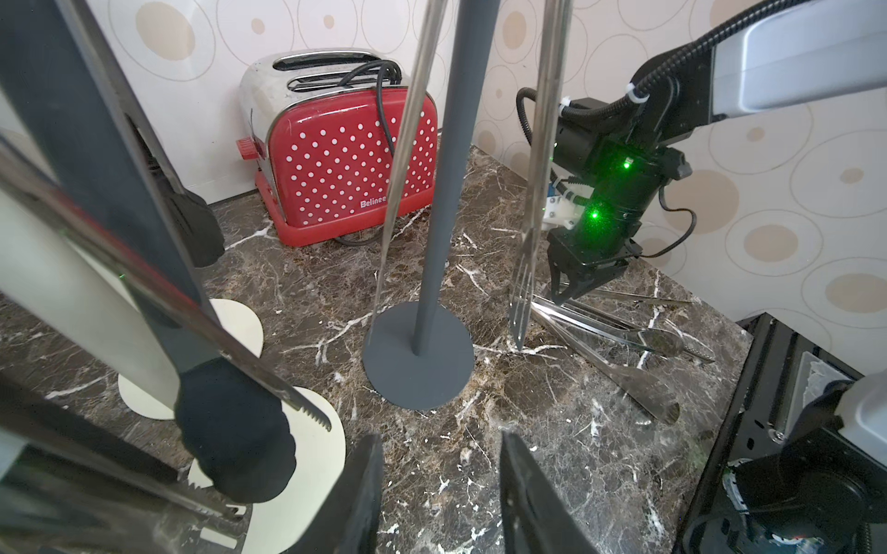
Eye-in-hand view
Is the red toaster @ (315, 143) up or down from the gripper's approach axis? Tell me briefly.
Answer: The gripper should go up.
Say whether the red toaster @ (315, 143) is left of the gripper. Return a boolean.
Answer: true
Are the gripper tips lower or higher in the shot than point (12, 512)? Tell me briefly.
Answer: In the shot, the gripper tips appear higher than point (12, 512).
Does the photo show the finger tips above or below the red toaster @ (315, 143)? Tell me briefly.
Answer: The finger tips appear below the red toaster @ (315, 143) in the photo.
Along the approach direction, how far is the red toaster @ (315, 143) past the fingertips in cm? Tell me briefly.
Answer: Around 34.4 centimetres to go.
